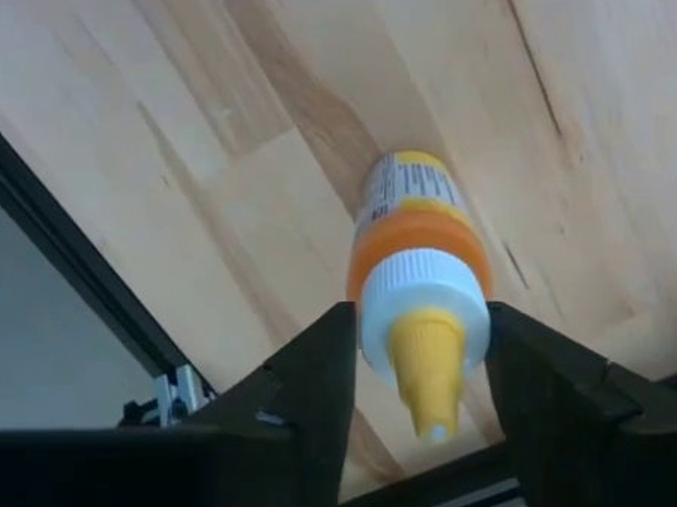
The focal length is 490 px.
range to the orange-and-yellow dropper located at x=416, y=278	9.4 centimetres
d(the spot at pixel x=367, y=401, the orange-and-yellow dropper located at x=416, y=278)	14.8 centimetres
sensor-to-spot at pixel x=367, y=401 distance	22.8 centimetres
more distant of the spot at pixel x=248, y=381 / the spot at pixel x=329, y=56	the spot at pixel x=329, y=56
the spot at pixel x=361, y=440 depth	23.8 centimetres
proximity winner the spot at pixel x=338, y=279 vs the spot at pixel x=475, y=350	the spot at pixel x=475, y=350
